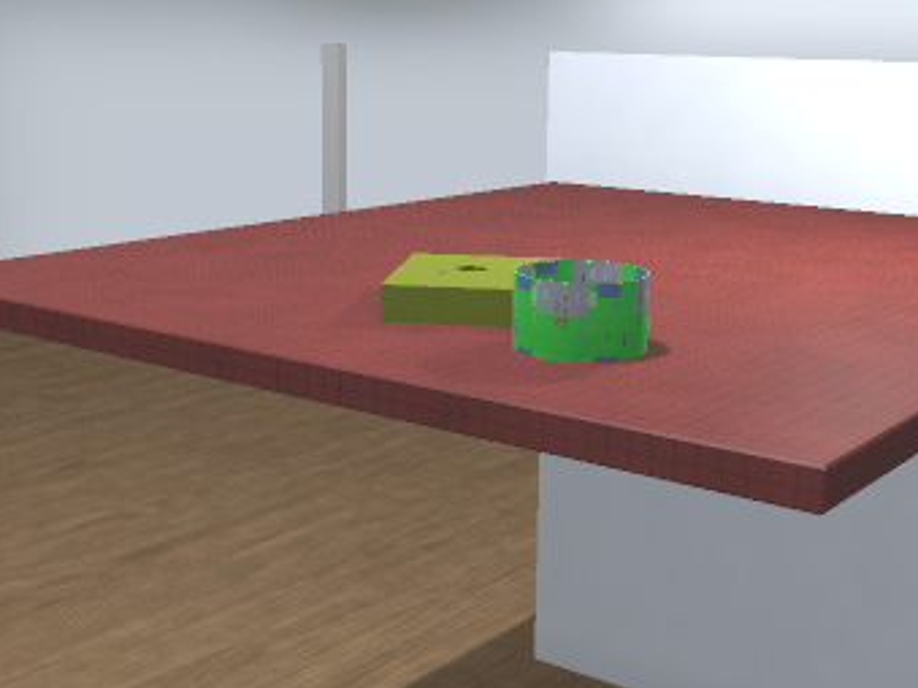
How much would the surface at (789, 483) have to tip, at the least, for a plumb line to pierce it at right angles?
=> Approx. 90°
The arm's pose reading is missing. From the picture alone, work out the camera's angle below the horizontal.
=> Approx. 13°
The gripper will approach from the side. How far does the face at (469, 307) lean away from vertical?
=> Approx. 0°
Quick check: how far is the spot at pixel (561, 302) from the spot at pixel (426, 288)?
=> Approx. 16 cm
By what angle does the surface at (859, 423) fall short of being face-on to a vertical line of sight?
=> Approx. 0°
